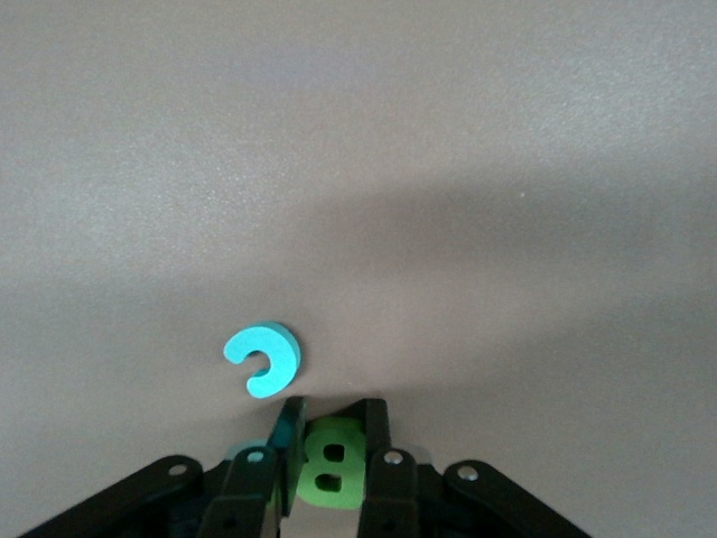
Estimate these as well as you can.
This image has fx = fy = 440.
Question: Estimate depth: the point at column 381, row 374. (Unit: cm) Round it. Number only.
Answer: 15

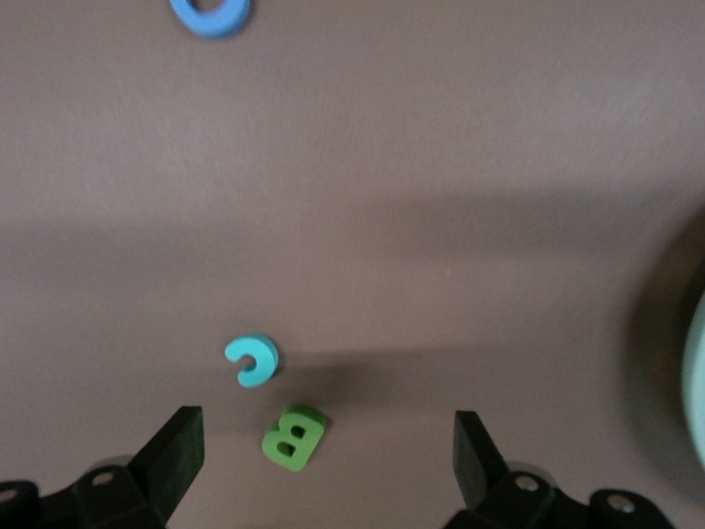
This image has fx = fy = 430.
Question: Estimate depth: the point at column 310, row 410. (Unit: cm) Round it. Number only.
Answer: 21

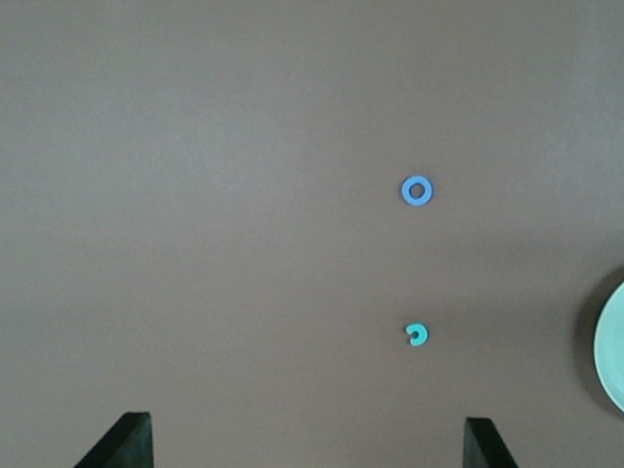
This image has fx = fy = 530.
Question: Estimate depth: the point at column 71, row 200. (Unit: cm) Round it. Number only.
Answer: 62

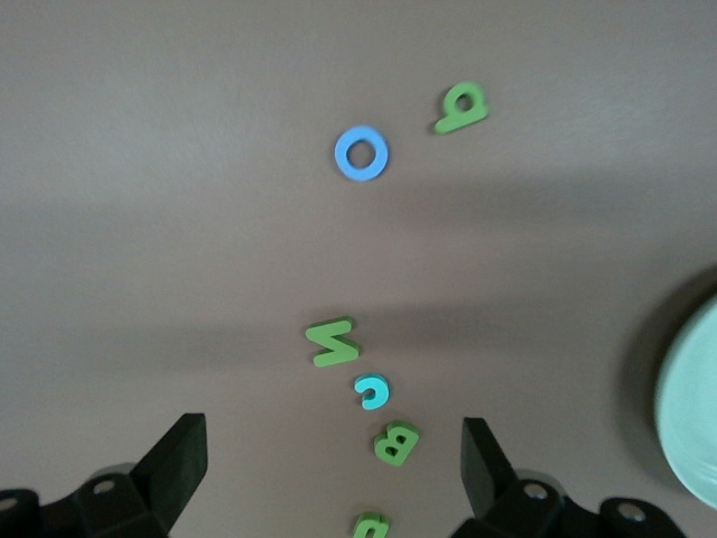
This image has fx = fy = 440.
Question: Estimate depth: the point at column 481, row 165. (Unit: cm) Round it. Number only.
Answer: 29

